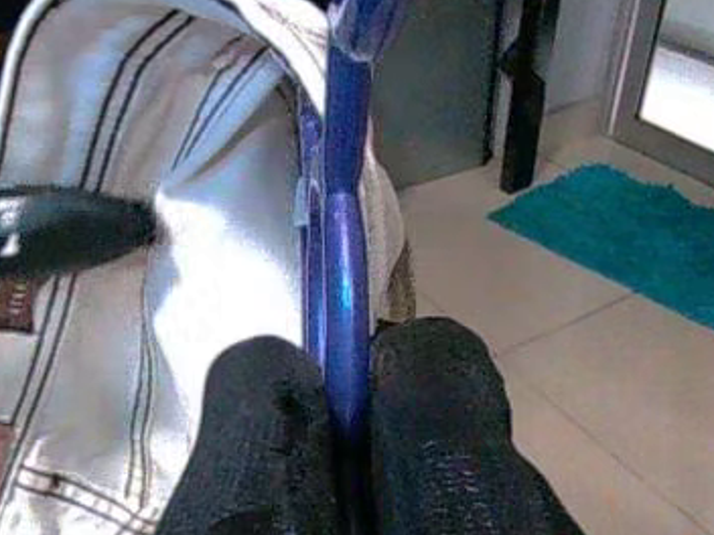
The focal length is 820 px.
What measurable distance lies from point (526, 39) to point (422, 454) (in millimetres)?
1563

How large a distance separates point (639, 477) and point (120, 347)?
1017 millimetres

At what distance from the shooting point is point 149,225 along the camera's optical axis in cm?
20.6

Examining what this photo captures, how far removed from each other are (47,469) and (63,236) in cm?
6.4

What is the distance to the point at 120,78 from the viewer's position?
18.1 centimetres

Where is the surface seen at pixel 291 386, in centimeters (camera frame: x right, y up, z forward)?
(-0.7, -1.2, 8.3)

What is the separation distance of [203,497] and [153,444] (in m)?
0.146

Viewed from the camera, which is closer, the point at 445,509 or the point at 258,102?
the point at 445,509

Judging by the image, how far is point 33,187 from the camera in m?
0.212

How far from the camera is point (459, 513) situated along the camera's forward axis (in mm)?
64

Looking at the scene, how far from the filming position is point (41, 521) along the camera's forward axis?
0.209 m

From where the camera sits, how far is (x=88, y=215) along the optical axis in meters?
0.209

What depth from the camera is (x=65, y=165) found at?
20.8 cm

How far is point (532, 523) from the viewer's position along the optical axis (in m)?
0.064

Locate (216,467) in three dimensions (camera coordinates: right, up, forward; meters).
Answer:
(-0.012, -0.017, 0.070)

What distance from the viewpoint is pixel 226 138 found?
0.177m

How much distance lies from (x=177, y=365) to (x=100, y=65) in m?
0.073

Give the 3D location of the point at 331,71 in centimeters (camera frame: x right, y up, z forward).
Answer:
(-0.3, 2.0, 8.6)

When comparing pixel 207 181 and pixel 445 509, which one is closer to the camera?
pixel 445 509

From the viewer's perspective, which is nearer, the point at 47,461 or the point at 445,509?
the point at 445,509

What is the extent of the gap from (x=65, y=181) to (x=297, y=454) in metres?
0.162
